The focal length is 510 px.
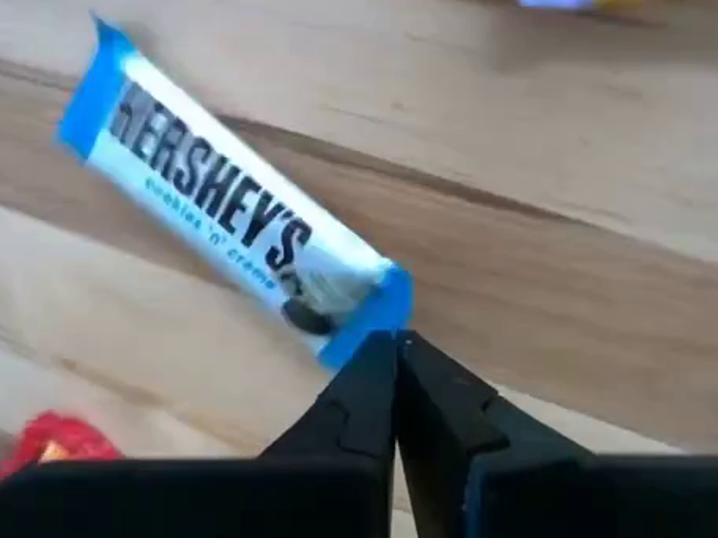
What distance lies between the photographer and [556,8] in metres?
0.096

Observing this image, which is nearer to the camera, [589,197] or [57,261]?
[589,197]

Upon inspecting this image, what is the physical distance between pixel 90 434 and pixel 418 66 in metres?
0.157

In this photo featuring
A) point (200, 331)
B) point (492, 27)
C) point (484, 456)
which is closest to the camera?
point (484, 456)

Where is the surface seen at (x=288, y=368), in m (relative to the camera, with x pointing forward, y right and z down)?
(0.144, -0.020, 0.028)

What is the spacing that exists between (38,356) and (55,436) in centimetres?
2.8

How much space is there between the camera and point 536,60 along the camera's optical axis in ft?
0.330

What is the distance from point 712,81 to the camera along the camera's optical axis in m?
0.095

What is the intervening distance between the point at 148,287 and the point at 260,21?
7.9cm

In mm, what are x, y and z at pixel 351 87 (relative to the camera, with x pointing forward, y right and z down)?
(111, -2, -40)

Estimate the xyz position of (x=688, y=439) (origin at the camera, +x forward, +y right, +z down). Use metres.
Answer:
(0.123, 0.079, 0.041)

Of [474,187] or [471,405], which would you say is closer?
[471,405]

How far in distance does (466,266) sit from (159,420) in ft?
0.369

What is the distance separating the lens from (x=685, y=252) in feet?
0.353

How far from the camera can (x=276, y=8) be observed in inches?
4.28

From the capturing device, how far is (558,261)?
11.5 cm

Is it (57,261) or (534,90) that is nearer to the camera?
(534,90)

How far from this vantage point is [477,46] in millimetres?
102

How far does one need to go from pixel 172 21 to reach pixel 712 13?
10.9 cm

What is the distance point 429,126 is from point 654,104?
44 millimetres

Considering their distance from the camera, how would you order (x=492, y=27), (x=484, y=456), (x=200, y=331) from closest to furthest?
(x=484, y=456)
(x=492, y=27)
(x=200, y=331)

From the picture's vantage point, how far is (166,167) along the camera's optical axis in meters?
0.117

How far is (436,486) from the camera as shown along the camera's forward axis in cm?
7.3
